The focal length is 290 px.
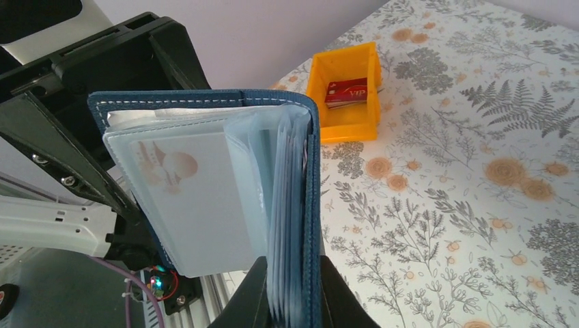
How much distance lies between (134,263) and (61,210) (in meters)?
0.126

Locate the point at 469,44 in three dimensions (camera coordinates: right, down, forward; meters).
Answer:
(0.331, -0.226, 0.538)

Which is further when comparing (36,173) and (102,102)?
(36,173)

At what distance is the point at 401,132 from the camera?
19.70 inches

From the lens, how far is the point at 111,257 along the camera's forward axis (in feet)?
1.404

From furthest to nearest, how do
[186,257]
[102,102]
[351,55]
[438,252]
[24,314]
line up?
[24,314] > [351,55] > [438,252] > [186,257] > [102,102]

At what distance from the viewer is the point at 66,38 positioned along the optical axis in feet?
0.506

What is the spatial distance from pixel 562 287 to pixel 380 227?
0.673 feet

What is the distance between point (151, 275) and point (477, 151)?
56.6 centimetres

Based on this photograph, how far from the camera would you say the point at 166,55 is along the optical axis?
155 millimetres

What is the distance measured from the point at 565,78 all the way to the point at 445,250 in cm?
32.3

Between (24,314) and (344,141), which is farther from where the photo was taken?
(24,314)

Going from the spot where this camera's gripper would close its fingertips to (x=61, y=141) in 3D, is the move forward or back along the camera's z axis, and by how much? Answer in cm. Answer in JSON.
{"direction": "forward", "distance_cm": 3.6}

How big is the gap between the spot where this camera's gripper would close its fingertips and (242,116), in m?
0.054

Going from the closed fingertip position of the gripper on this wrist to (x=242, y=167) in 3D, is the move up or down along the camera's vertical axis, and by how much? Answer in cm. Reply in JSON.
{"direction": "up", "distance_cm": 3.4}

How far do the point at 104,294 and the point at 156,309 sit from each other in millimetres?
161

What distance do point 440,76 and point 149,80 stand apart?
51.4 cm

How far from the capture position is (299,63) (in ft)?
2.457

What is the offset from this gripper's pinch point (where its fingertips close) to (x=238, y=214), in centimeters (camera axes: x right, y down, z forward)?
(-2.4, -1.3, 2.9)

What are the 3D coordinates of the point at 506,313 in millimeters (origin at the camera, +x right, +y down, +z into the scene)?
(244, 165, 327)

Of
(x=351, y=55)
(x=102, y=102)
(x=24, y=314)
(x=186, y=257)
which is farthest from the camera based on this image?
(x=24, y=314)

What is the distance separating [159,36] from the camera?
156 millimetres

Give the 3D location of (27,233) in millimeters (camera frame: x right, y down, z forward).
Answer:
(-335, 85, 369)

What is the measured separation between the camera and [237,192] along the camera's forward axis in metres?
0.116

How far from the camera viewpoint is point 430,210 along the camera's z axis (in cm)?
41.6

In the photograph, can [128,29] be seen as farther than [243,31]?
No

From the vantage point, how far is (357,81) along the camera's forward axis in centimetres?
57.4
